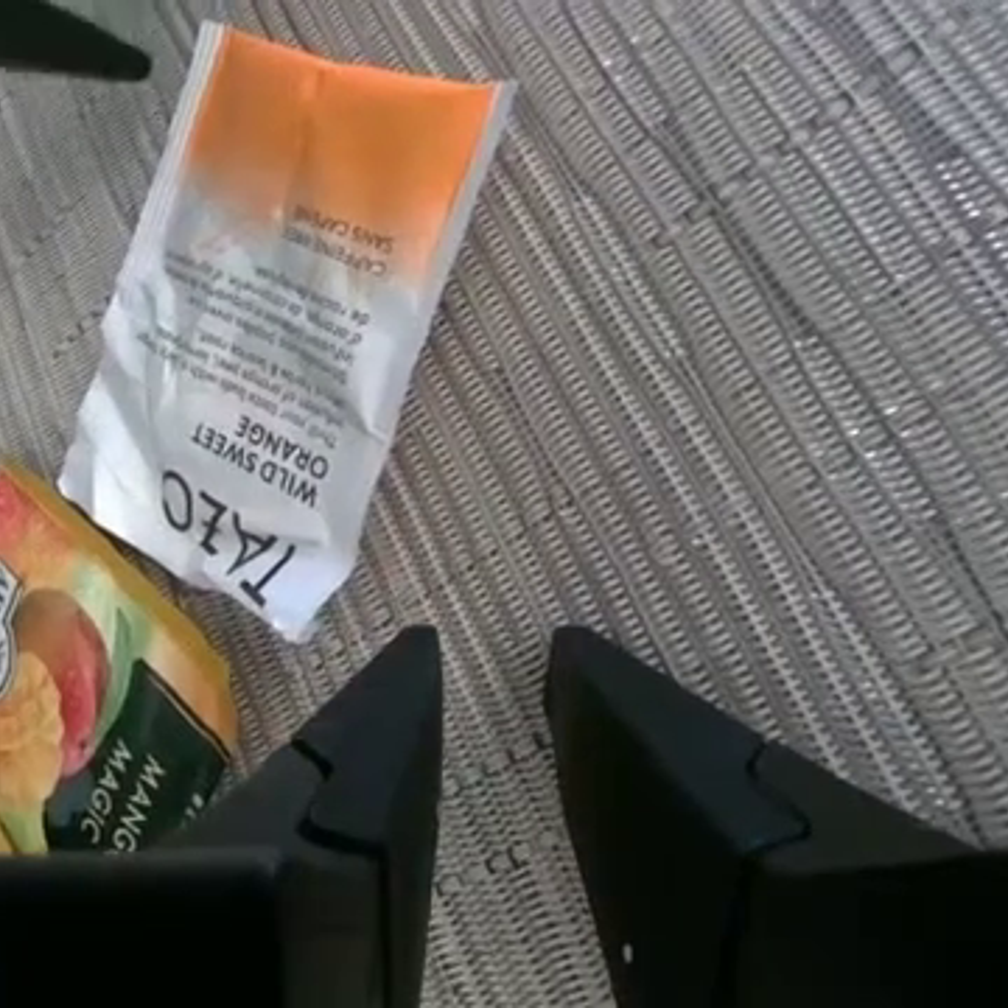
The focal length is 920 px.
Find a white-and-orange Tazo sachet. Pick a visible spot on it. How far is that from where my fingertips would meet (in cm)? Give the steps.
Where the fingertips would meet: at (514, 664), depth ≈ 10.9 cm
White-and-orange Tazo sachet: at (284, 312), depth ≈ 13.2 cm
Ahead = object depth − fingertip depth = 13.2 − 10.9 = 2.3 cm
Right of the fingertips ≈ -3.1 cm
Down from the fingertips ≈ -4.7 cm
Total distance = √(ahead² + right² + down²) = √(2.3² + (-3.1)² + (-4.7)²) = 6.1 cm
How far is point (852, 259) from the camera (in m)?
0.095
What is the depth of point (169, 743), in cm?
13.8
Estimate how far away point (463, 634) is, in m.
0.116
